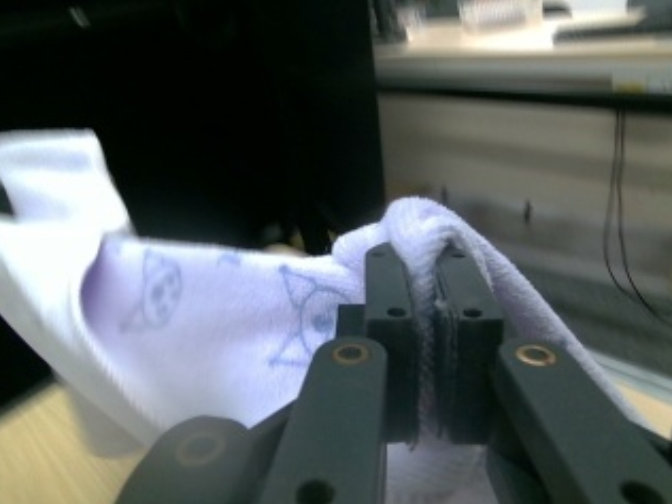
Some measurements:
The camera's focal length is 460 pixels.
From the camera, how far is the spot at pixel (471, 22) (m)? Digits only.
1.58
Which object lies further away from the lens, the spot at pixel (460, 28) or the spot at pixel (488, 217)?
spot at pixel (488, 217)
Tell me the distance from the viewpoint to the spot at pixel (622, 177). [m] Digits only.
1.27
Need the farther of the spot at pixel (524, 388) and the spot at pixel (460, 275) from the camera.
spot at pixel (460, 275)
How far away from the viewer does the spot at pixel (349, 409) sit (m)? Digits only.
0.06
